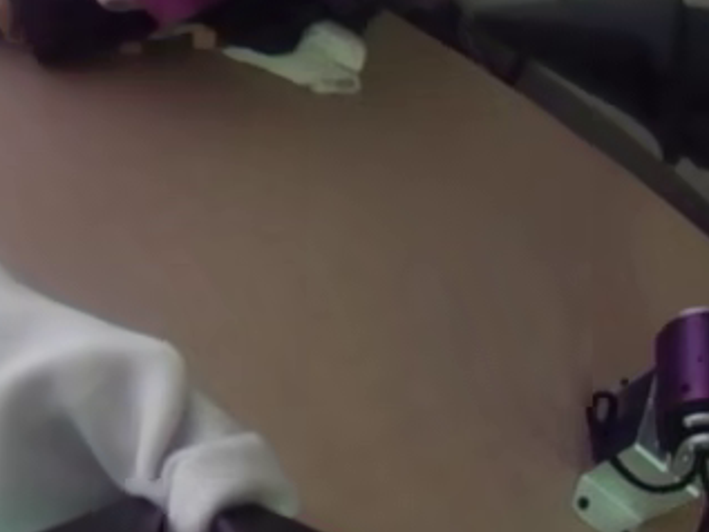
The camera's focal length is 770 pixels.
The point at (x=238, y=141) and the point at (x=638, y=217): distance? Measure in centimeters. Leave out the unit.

33.7

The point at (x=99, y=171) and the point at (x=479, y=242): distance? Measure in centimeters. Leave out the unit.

25.7

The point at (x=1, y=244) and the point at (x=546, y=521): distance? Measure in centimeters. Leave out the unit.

35.7

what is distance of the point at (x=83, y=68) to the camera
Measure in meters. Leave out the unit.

0.489

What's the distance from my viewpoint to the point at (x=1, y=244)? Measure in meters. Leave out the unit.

0.399

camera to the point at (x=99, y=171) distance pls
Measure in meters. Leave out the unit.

0.449

